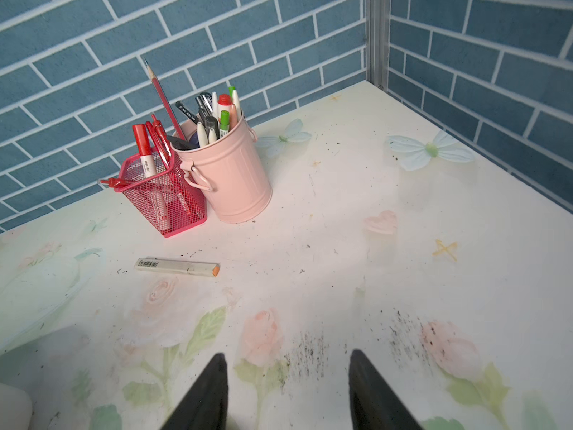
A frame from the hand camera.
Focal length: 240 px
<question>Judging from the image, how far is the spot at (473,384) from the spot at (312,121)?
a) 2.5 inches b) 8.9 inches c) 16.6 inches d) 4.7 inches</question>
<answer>c</answer>
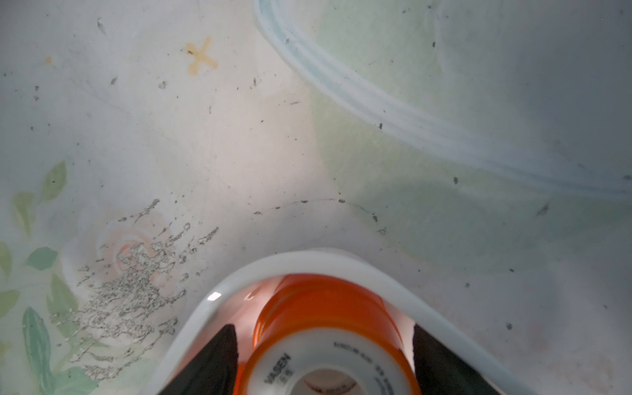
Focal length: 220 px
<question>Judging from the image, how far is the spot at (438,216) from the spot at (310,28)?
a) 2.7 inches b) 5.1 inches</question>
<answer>b</answer>
